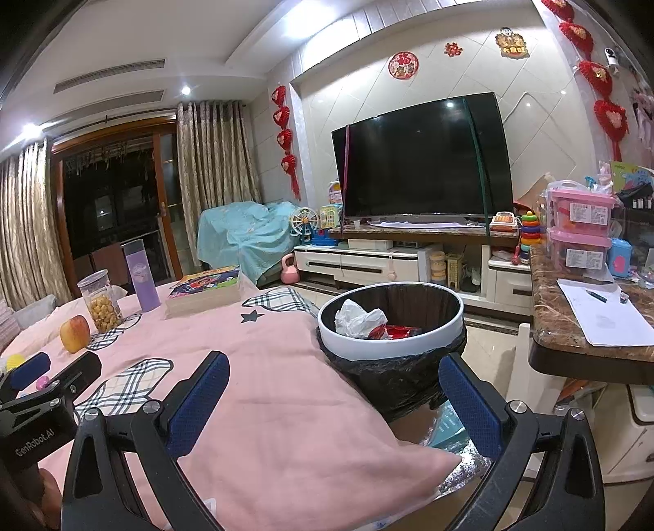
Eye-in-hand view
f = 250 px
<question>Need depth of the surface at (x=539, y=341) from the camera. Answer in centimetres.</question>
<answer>about 27.7 cm</answer>
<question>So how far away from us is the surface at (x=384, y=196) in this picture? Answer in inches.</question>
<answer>about 61.8 in</answer>
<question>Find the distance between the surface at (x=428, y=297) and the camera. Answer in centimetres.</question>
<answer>about 39.0 cm</answer>
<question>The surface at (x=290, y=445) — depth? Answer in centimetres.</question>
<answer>about 17.6 cm</answer>
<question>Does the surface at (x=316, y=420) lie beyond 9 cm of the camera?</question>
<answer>yes</answer>
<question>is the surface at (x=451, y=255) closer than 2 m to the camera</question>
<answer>yes</answer>
